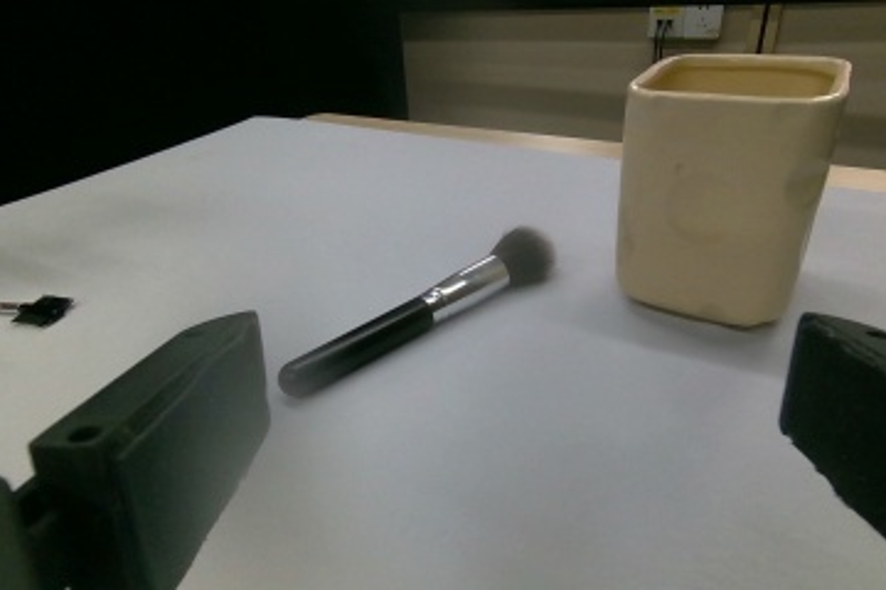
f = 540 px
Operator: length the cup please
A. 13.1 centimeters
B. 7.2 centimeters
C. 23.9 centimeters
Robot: A
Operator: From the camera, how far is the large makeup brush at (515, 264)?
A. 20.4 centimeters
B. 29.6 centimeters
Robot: B
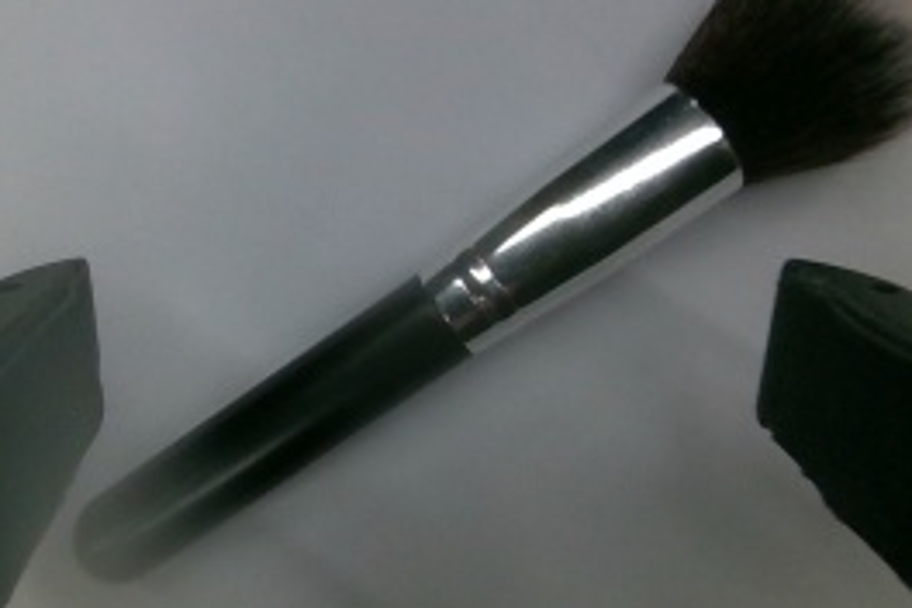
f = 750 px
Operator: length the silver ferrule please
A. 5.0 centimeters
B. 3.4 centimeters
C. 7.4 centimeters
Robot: A
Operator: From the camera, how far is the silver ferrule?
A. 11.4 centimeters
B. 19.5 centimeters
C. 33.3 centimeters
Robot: A
